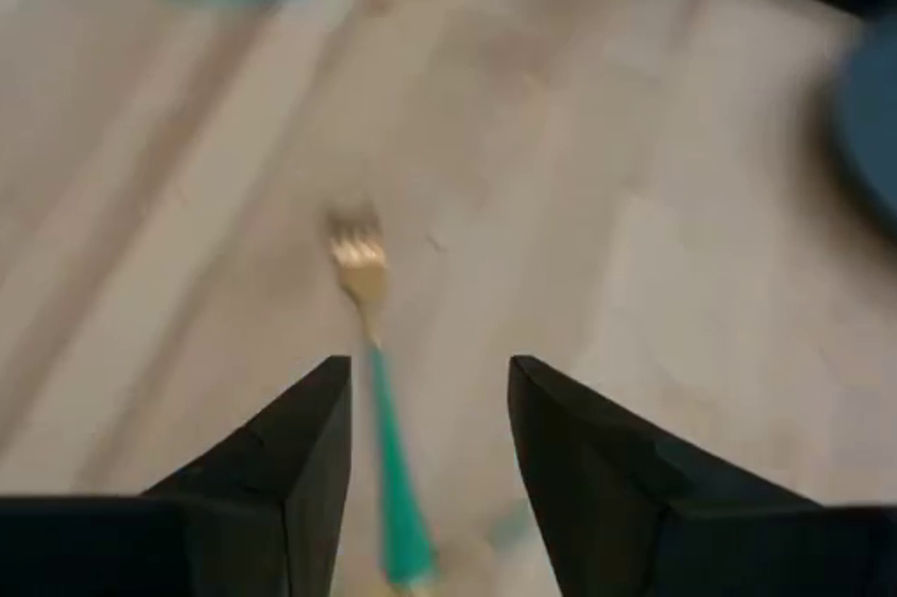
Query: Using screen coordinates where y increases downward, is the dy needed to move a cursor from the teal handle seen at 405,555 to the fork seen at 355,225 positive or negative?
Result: Negative.
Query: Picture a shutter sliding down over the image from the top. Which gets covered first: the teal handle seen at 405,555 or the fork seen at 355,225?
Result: The fork.
